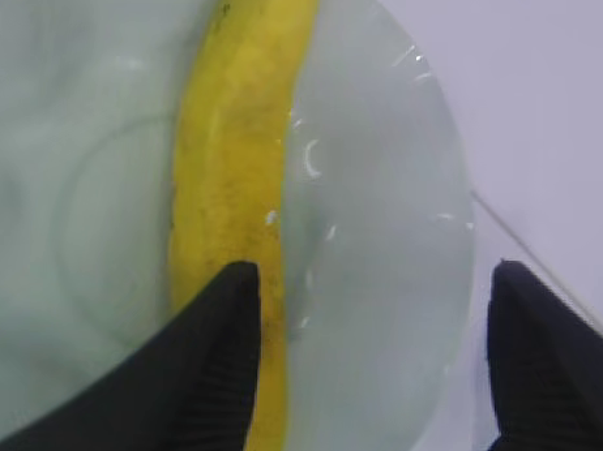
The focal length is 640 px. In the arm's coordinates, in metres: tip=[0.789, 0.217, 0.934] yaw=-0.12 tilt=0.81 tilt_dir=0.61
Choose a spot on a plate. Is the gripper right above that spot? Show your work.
Plate: at (377, 240)
Going straight down, the gripper lands at: (125, 267)
Error right in the image: about 0.097 m
Error up in the image: about 0.010 m
Image right, in the arm's axes = (cos(yaw), sin(yaw)) = (cos(-0.12), sin(-0.12)) = (0.993, -0.120)
Image up, in the arm's axes = (-sin(yaw), cos(yaw)) = (0.120, 0.993)
Move = error right * image right + error up * image up = 0.097 * (0.993, -0.120) + 0.010 * (0.120, 0.993) = (0.098, -0.002) m
Goal = tip + move = (0.789, 0.217) + (0.098, -0.002) = (0.887, 0.215) m
Distance to move = sqrt(0.098^2 + (-0.002)^2) = 0.098 m
Lined up (within 0.02 m)? 0.098 >= 0.02, so no
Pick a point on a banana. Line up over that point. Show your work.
Banana: at (227, 187)
Going straight down, the gripper lands at: (125, 267)
Error right in the image: about 0.023 m
Error up in the image: about 0.029 m
Image right, in the arm's axes = (cos(yaw), sin(yaw)) = (cos(-0.12), sin(-0.12)) = (0.993, -0.120)
Image up, in the arm's axes = (-sin(yaw), cos(yaw)) = (0.120, 0.993)
Move = error right * image right + error up * image up = 0.023 * (0.993, -0.120) + 0.029 * (0.120, 0.993) = (0.026, 0.026) m
Goal = tip + move = (0.789, 0.217) + (0.026, 0.026) = (0.815, 0.243) m
Distance to move = sqrt(0.026^2 + 0.026^2) = 0.037 m
Lined up before moving (within 0.02 m)? 0.037 >= 0.02, so no
